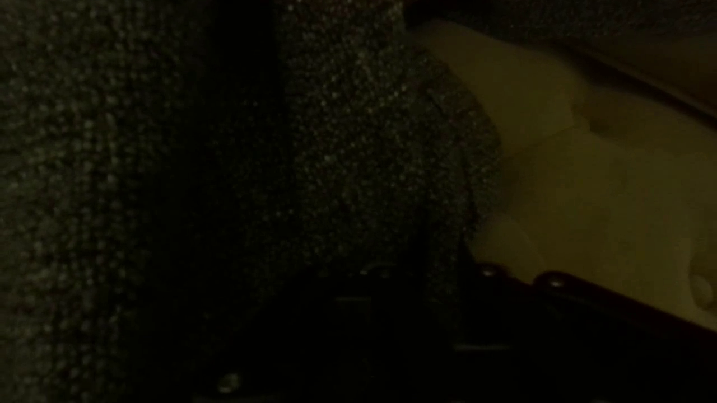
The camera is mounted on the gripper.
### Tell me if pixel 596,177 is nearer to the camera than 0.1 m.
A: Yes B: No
B

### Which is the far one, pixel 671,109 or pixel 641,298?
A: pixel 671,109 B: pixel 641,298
A

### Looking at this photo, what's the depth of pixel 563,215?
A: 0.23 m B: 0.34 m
A

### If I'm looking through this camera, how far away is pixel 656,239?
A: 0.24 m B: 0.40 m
A

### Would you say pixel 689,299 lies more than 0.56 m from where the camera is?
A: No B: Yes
A

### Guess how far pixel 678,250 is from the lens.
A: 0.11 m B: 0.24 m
B

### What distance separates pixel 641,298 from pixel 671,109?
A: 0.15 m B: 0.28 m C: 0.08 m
A

